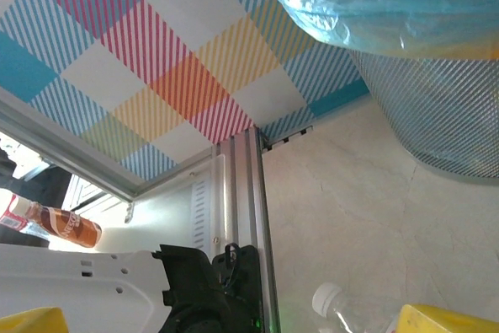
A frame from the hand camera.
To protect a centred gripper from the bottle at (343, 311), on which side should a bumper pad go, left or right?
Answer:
Right.
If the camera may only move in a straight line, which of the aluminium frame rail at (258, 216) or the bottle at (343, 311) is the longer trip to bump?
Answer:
The aluminium frame rail.
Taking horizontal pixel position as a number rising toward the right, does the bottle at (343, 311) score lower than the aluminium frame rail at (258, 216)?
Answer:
No.
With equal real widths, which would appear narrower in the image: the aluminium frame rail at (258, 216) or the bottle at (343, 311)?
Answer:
The aluminium frame rail.
